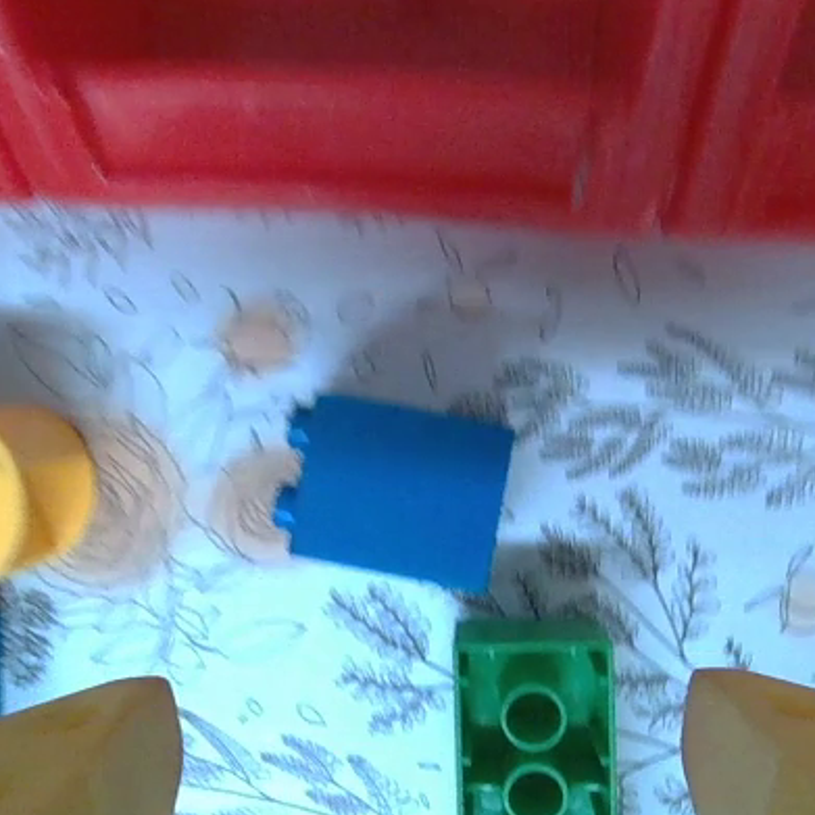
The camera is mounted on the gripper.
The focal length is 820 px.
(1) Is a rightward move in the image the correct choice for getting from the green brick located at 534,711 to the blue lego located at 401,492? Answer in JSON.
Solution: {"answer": "no"}
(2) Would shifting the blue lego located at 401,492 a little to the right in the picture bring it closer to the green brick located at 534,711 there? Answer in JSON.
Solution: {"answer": "yes"}
